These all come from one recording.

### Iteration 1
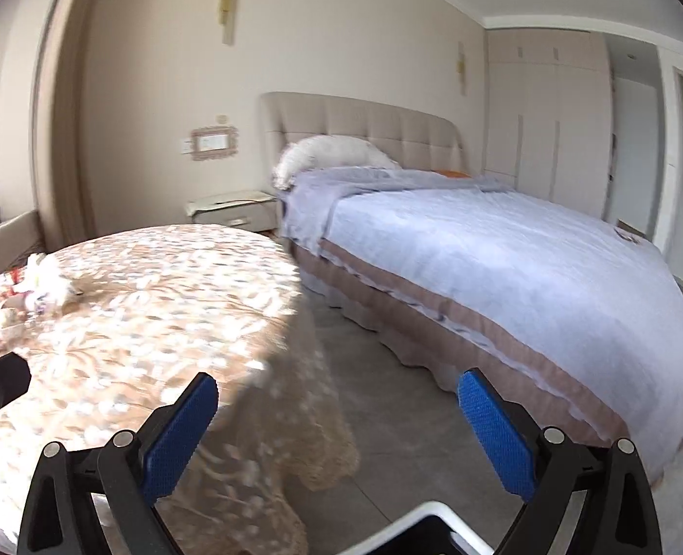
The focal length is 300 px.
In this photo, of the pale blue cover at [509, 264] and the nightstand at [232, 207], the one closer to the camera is the pale blue cover.

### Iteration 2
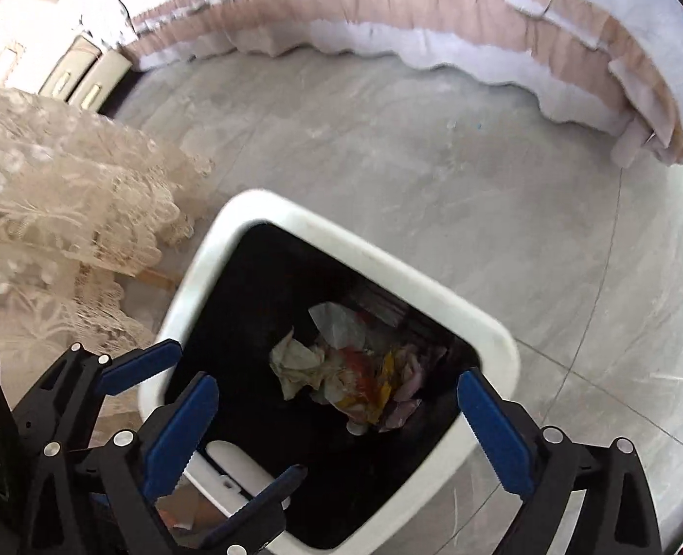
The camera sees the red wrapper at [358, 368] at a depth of 0.4 m.
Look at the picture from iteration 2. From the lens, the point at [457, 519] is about 0.3 m away.
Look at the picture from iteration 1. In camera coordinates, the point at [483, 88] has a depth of 2.6 m.
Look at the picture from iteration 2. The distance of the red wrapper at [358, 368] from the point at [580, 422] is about 0.4 m.
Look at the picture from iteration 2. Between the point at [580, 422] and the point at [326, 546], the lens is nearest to the point at [326, 546].
